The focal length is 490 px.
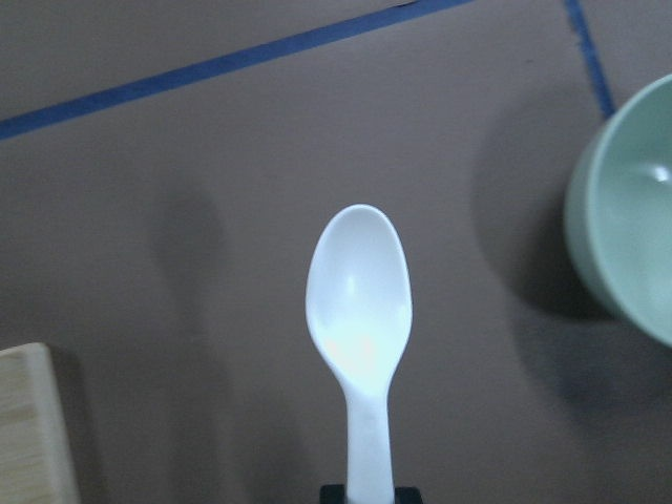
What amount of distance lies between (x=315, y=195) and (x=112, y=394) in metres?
0.147

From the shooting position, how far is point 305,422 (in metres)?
0.258

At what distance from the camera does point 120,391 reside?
0.819 feet

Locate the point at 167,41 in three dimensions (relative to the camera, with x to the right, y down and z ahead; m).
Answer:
(-0.091, -0.115, 0.264)

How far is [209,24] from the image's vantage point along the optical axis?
26.7cm

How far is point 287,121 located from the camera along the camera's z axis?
0.878 feet

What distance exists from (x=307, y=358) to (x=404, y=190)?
0.106m

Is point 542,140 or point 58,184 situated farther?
point 542,140

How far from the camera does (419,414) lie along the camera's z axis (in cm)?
26.5

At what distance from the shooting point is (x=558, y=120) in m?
0.283

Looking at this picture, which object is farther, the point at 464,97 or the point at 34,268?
the point at 464,97

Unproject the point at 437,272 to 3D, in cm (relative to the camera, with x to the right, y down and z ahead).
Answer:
(5.6, 1.0, 27.0)

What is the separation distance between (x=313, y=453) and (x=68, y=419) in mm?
125

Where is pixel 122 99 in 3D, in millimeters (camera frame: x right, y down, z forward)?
(-114, -83, 260)

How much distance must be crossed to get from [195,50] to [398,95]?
11.4 centimetres

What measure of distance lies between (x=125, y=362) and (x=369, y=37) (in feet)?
0.722

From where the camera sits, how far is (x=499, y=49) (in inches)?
11.12

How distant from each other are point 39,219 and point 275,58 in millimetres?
151

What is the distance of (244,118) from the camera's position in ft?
0.871

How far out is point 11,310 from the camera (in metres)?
0.247
